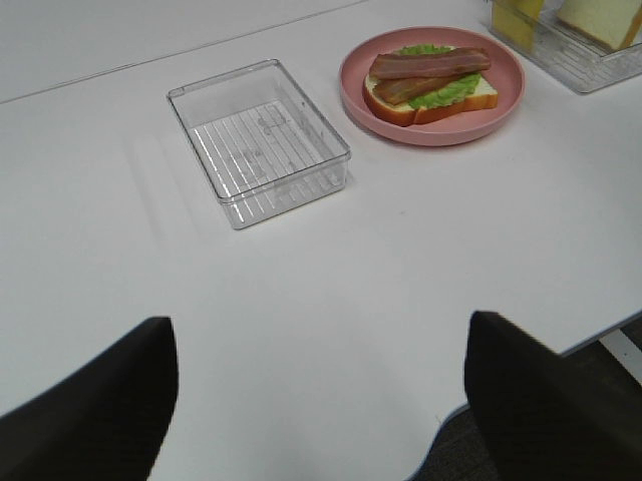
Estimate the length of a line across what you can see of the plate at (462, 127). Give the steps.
Real size ≈ 20.3 cm
Opposite edges: (341, 86), (524, 86)
Size in the image = 524 - 341 = 183 px
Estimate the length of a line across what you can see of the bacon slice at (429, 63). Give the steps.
Real size ≈ 13.7 cm
Opposite edges: (369, 69), (490, 59)
Size in the image = √((490 - 369)² + (69 - 59)²) = 121 px
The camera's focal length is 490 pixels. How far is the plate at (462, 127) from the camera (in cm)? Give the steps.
Depth = focal length × real size / size in the image = 490 × 20.3 / 183 = 54.4 cm
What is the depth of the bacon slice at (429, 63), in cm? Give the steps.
Depth = focal length × real size / size in the image = 490 × 13.7 / 121 = 55.5 cm
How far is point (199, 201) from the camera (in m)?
0.50
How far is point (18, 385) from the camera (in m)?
0.38
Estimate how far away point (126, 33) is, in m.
0.73
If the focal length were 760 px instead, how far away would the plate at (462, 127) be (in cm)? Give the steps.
Depth = focal length × real size / size in the image = 760 × 20.3 / 183 = 84.3 cm
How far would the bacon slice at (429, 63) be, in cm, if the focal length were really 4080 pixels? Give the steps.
Depth = focal length × real size / size in the image = 4080 × 13.7 / 121 = 462.0 cm
